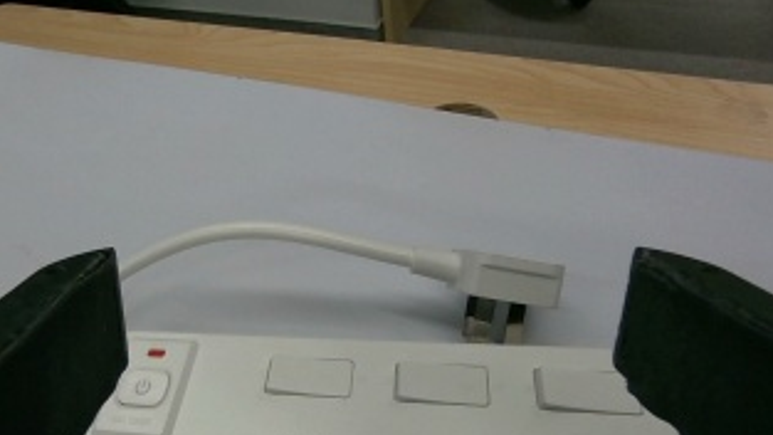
Suppose a gust pushed the switch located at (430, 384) leftward in the camera's view. Would that bring it nearer to the power strip side to side?
A) yes
B) no
A
Numbering them 1 and 2 from the right in this photo, which gets number 1, the switch or the power strip?
A) the power strip
B) the switch
B
